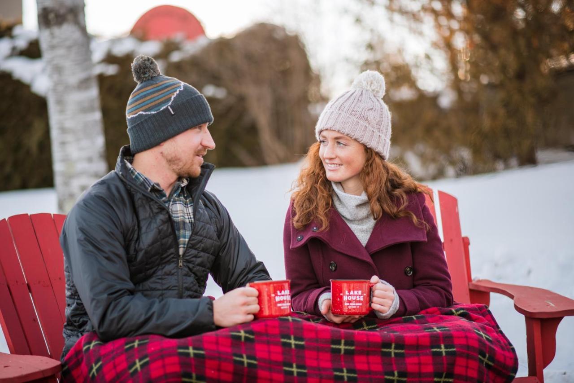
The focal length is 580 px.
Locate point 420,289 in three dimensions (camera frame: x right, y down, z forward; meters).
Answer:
(0.66, 0.49, 2.89)

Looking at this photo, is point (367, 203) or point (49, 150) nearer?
point (367, 203)

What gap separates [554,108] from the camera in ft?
26.1

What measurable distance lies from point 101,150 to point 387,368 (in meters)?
3.67

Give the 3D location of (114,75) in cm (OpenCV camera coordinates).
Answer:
(-306, -206, 1029)

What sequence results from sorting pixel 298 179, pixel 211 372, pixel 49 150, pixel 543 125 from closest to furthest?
pixel 211 372 < pixel 298 179 < pixel 543 125 < pixel 49 150

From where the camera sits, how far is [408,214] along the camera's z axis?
2994 millimetres

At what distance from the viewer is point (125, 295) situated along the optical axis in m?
2.29

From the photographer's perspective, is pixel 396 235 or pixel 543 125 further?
pixel 543 125

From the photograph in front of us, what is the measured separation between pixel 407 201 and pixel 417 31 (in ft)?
19.9

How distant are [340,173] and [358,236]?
0.34 metres

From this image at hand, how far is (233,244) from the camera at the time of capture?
9.55ft

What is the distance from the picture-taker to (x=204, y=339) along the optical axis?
216 centimetres

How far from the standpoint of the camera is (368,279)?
2934 mm

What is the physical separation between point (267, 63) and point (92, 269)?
9358 millimetres

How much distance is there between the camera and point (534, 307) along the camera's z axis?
9.02 feet

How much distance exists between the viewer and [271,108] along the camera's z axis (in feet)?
37.6

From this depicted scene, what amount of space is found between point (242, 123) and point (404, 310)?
9056mm

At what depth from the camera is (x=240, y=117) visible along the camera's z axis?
1146 centimetres

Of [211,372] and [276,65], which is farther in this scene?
[276,65]

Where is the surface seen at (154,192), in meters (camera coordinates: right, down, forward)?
(-0.60, 0.01, 2.62)

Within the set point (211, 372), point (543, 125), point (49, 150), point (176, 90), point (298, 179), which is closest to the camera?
point (211, 372)

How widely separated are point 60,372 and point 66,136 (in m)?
3.04
